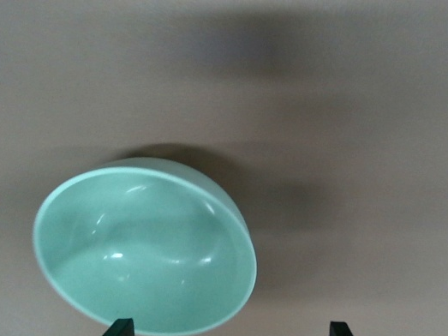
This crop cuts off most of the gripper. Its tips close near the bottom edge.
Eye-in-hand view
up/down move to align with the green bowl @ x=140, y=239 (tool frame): Up by 0.026 m
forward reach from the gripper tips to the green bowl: 0.084 m
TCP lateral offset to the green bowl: Left by 0.074 m
